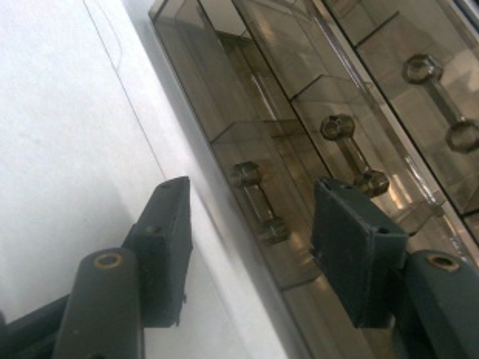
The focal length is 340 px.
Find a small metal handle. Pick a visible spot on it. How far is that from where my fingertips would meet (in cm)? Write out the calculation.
Where the fingertips would meet: pixel (250, 204), depth ≈ 11.2 cm
Small metal handle: pixel (468, 135), depth ≈ 10.4 cm
Ahead = object depth - fingertip depth = 10.4 - 11.2 = -0.8 cm
Right of the fingertips ≈ 6.7 cm
Down from the fingertips ≈ -2.2 cm
Total distance = √(ahead² + right² + down²) = √((-0.8)² + 6.7² + (-2.2)²) = 7.1 cm
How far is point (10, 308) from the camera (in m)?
0.086
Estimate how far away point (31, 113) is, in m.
0.112
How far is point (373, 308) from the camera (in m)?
0.074
